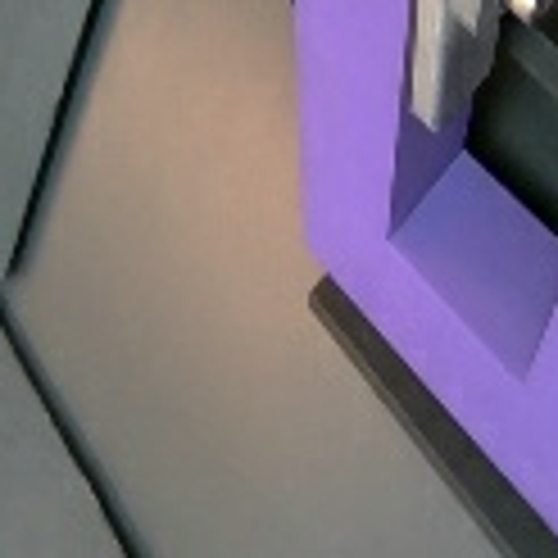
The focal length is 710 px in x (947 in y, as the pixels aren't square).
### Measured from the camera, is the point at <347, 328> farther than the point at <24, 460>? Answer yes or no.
No.

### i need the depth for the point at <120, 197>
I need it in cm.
30.5

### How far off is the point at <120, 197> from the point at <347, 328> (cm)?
14.0

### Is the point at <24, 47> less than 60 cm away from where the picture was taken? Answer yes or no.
Yes.

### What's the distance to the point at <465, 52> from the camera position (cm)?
12.5

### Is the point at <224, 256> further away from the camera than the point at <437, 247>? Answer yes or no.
Yes.

